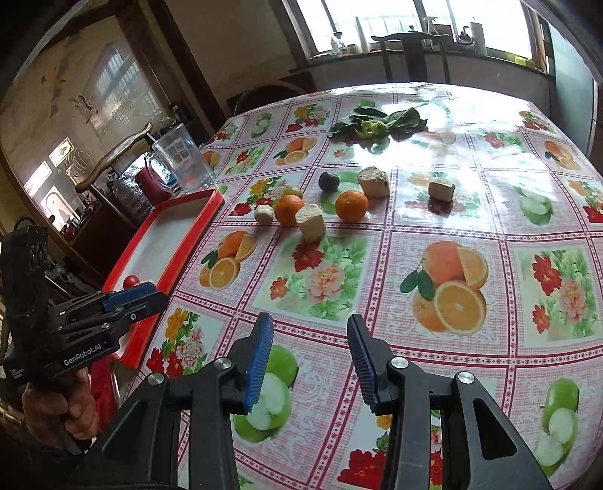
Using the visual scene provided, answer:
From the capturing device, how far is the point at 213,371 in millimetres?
71

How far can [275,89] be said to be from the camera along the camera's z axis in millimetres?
1401

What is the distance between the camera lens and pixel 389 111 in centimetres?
36.5

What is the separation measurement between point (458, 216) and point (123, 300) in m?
0.344

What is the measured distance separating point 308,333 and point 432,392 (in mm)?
131

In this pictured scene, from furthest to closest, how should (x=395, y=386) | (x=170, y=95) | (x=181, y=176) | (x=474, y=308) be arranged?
(x=170, y=95) → (x=181, y=176) → (x=474, y=308) → (x=395, y=386)

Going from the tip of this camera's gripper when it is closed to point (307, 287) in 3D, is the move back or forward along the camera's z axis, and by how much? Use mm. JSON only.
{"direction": "forward", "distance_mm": 84}

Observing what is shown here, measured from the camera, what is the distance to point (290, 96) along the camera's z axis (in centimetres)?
141.6

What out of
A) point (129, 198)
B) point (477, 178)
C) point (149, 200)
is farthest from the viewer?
point (129, 198)

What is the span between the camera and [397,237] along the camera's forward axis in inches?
8.49

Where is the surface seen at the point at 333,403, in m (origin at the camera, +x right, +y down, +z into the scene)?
(0.019, 0.103, 0.144)

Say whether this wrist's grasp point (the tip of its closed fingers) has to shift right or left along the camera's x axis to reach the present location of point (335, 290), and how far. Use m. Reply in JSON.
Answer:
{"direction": "right", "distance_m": 0.024}

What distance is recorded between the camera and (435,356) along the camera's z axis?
140mm

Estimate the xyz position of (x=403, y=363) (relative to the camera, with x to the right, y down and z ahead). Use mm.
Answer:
(36, 39, 75)

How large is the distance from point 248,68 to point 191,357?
1.955m

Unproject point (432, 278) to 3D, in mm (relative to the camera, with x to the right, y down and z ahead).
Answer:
(106, 16, 177)

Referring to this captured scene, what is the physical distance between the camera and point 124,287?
0.938 feet

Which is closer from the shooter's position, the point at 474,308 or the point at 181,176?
the point at 474,308

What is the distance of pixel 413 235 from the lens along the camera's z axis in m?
0.210

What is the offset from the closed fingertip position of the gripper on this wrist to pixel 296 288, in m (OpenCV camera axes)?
(-0.012, -0.009, 0.087)

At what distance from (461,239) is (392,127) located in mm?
245

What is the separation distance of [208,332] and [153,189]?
52.4 centimetres

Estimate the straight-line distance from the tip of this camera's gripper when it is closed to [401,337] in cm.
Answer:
7.9

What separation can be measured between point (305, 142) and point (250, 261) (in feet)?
0.899

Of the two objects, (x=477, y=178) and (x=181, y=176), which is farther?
(x=181, y=176)

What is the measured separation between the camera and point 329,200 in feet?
0.925

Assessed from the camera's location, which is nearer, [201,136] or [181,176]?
[181,176]
